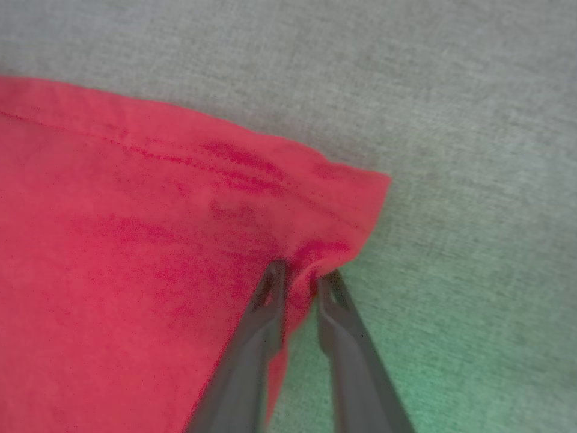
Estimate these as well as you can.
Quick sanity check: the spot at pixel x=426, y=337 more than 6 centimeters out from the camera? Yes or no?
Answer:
yes
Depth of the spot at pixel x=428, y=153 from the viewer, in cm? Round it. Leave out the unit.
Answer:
10
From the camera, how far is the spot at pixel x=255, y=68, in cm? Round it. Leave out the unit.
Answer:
10
